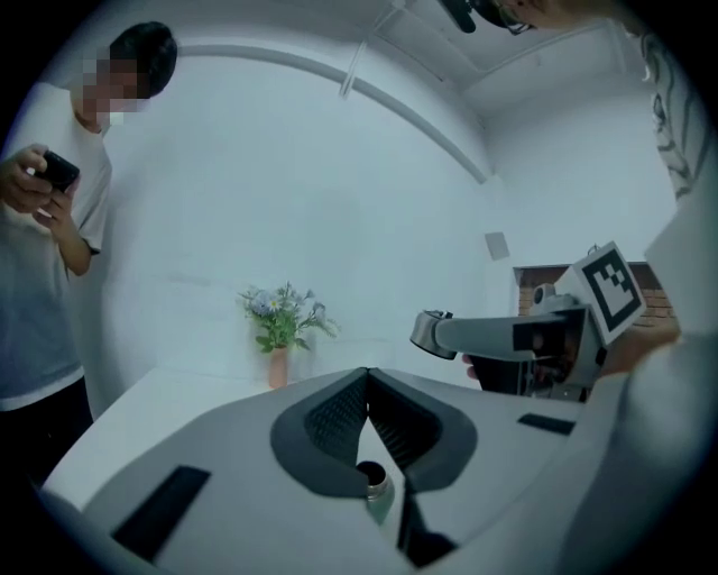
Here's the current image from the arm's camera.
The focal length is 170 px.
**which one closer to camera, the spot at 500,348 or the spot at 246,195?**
the spot at 500,348

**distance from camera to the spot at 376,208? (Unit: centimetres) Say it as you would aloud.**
sixty-four centimetres

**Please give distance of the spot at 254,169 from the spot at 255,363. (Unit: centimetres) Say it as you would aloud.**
sixty-two centimetres

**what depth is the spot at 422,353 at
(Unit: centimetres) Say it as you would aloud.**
seventy-seven centimetres

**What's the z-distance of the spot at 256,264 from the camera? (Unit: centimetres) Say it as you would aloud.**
forty-five centimetres

